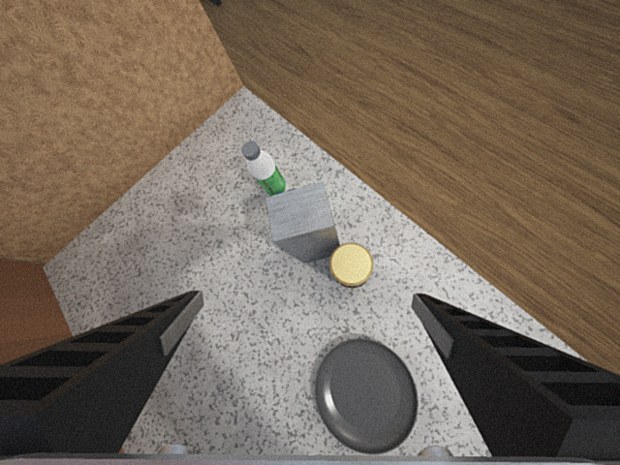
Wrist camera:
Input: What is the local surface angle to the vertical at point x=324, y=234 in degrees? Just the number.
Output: 0
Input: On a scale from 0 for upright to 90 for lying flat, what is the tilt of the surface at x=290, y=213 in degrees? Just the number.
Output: 90
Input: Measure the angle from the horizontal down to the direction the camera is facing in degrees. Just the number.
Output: 71
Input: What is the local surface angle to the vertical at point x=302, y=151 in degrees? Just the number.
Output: 90
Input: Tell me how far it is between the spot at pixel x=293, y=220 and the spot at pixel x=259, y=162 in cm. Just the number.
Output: 17.1
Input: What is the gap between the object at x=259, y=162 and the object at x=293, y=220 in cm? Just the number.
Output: 9.8
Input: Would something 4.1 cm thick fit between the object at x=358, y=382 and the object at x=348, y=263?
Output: Yes
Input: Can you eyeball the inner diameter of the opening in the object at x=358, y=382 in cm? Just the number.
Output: 16.4
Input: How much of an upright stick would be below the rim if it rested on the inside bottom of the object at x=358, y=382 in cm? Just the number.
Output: 1.7
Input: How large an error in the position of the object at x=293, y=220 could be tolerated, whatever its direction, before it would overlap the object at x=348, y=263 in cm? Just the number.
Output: 0.8
